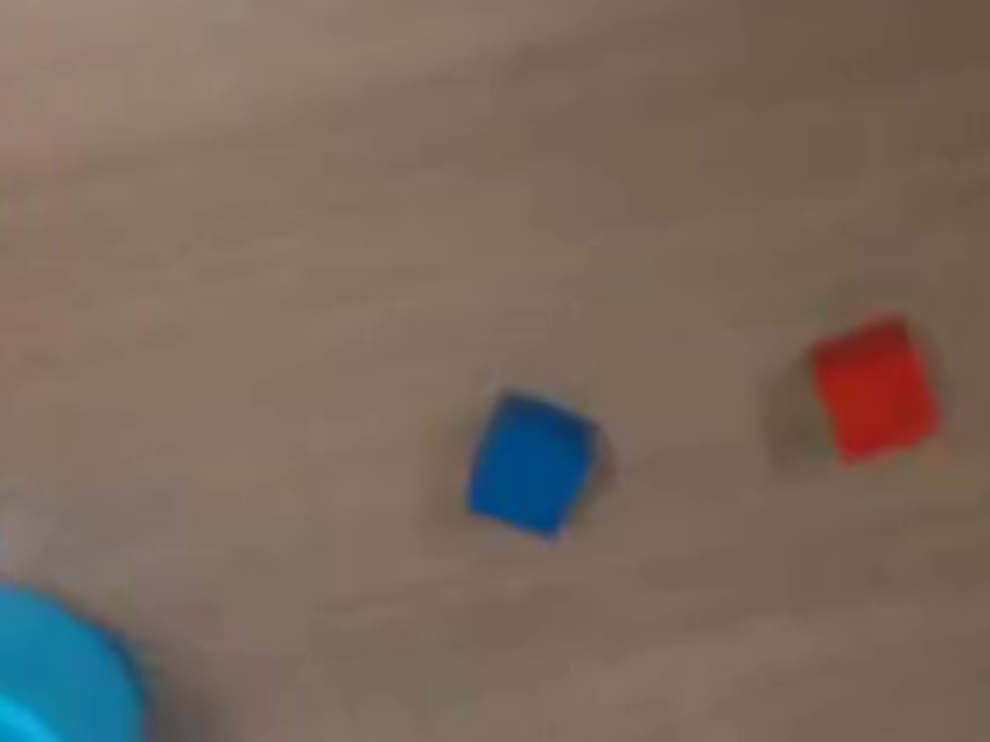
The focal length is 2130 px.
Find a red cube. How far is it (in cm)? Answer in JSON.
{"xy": [872, 372], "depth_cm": 52.6}
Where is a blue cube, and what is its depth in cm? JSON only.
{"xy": [536, 449], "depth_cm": 52.5}
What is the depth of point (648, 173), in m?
0.537
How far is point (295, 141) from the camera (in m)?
0.530
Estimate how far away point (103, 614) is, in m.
0.561
